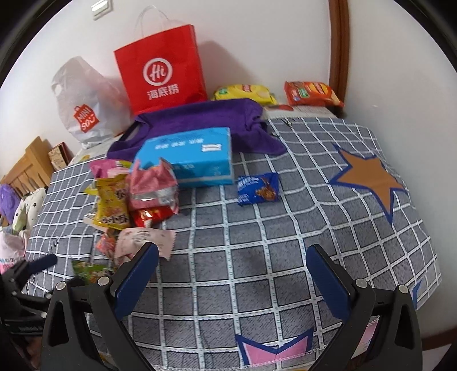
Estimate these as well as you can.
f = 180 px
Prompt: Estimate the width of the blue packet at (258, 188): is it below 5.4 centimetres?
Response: Yes.

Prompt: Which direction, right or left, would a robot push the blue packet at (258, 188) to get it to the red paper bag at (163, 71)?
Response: Left.

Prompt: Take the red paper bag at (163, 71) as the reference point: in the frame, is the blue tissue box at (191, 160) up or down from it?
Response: Down.

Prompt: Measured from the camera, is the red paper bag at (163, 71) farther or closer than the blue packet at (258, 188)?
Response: Farther.

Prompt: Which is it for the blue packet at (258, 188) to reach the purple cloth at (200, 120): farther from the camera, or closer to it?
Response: Farther.

